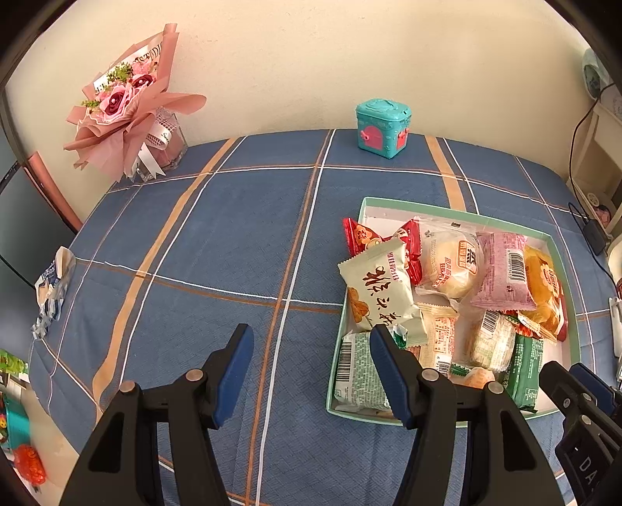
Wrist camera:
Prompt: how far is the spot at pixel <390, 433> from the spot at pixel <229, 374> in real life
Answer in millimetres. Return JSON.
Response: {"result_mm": 164}

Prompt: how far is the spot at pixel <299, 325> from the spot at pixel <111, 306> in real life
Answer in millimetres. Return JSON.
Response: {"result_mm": 292}

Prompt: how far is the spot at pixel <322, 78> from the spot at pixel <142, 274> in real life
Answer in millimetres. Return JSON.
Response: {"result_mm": 496}

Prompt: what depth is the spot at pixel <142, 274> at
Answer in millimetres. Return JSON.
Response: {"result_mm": 290}

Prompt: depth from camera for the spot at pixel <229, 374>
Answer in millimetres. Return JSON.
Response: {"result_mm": 77}

